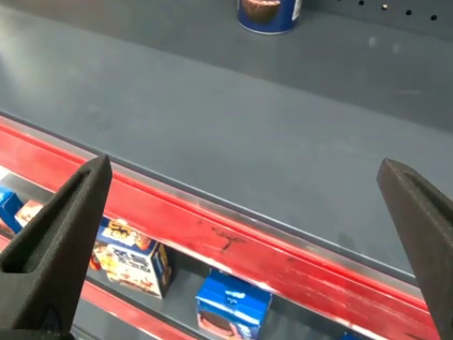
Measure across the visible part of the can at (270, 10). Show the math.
True size ≈ 6.3 cm
Edges: (238, 10), (299, 10)
Size in pixels = 299 - 238 = 61 px
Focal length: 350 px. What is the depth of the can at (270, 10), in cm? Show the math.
Depth = focal length * true size / size in pixels = 350 * 6.3 / 61 = 36.1 cm
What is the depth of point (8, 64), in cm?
33.3
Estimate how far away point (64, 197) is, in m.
0.097
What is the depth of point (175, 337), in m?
0.575
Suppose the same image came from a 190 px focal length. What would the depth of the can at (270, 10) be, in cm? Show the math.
Depth = focal length * true size / size in pixels = 190 * 6.3 / 61 = 19.6 cm
